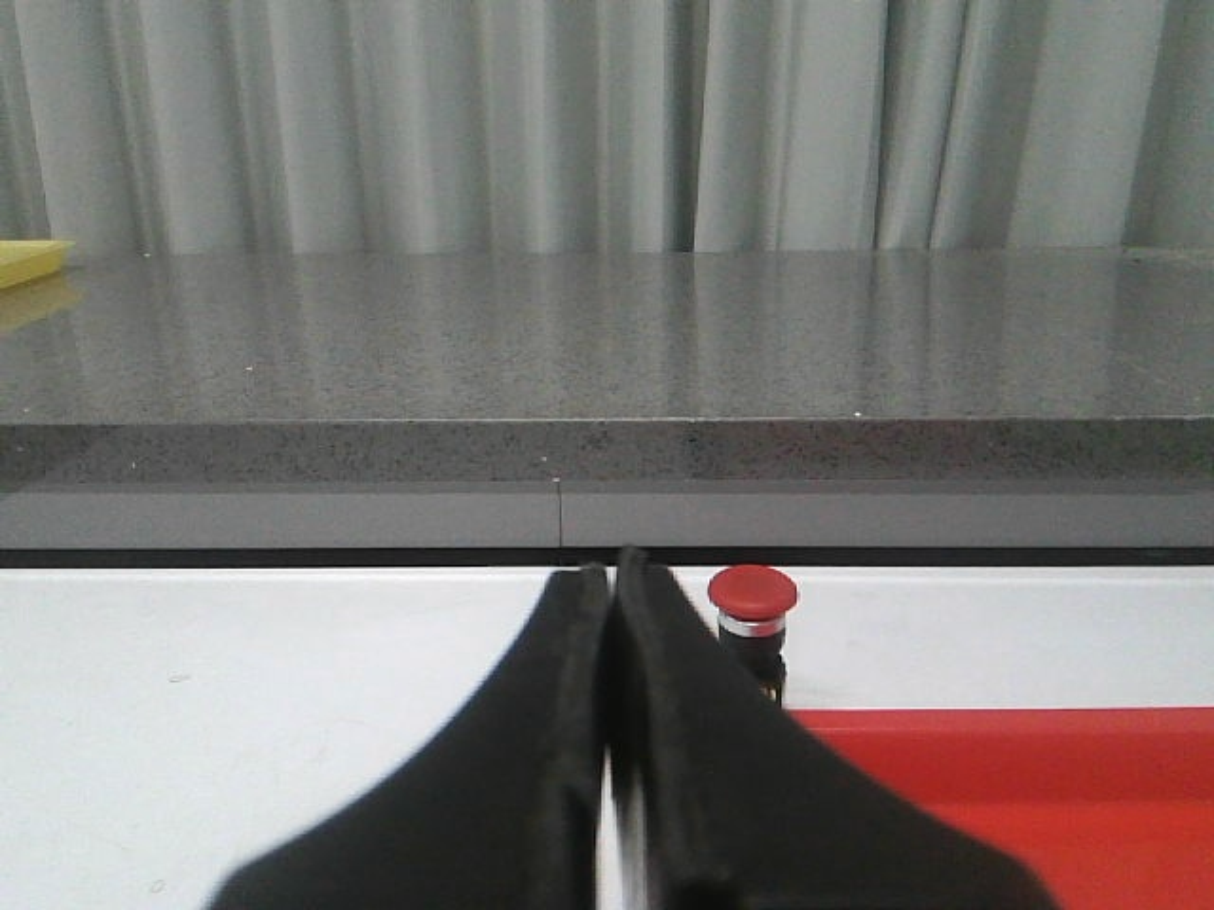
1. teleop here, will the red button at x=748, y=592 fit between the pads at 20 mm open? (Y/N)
N
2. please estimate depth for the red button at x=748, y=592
39.5 cm
